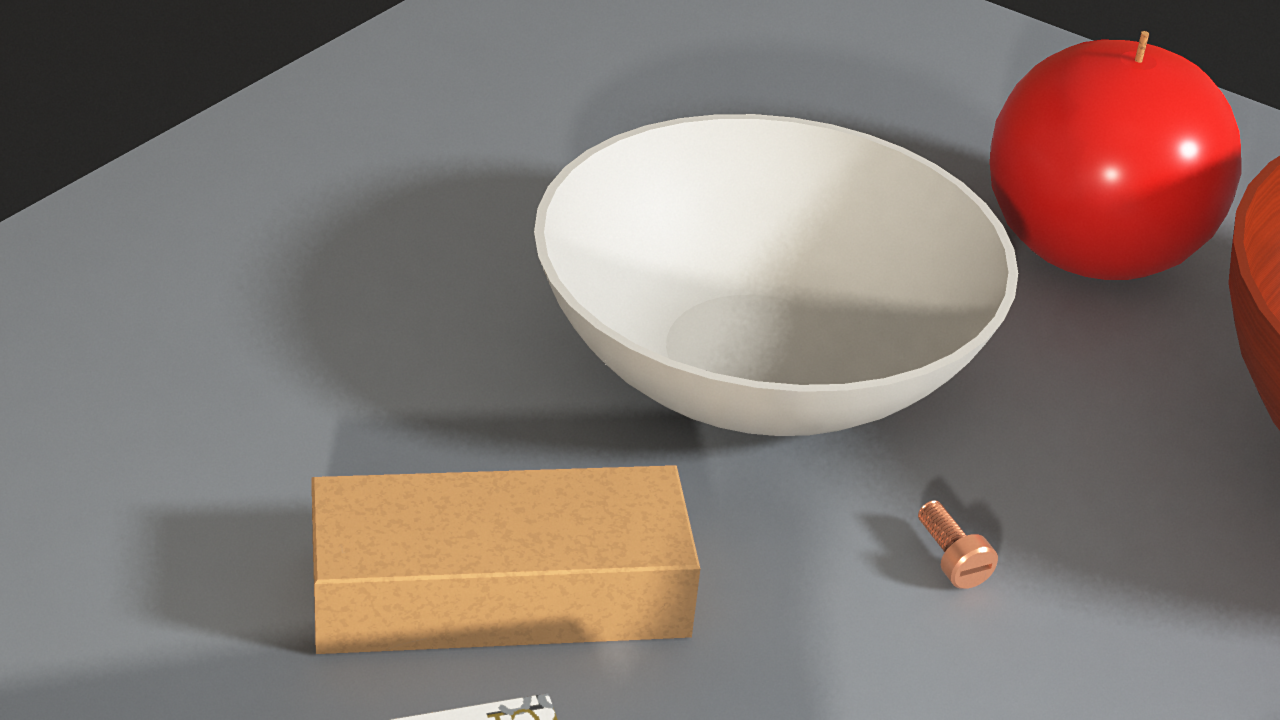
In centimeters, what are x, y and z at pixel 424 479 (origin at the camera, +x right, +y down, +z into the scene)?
(-5.9, 3.3, 59.7)

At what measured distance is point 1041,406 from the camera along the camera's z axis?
688mm

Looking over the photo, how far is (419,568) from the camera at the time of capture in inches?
22.39

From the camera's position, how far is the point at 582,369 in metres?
0.685

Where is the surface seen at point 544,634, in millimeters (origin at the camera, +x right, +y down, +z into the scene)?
(-26, 74, 585)

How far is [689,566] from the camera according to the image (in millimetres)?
578

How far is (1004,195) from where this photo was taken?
28.68 inches

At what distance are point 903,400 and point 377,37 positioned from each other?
1.007ft

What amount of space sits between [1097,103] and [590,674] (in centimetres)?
26.1

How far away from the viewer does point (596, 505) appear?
1.948ft

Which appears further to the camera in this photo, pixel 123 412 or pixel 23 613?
pixel 123 412

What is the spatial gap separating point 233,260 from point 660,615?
0.216 m

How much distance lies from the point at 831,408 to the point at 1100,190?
0.463ft

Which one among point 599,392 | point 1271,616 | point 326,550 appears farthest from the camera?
point 599,392

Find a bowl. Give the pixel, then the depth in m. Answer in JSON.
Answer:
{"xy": [773, 270], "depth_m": 0.725}

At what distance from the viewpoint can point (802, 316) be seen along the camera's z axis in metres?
0.710

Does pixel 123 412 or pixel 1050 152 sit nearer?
pixel 123 412

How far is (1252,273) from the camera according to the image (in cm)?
67.5
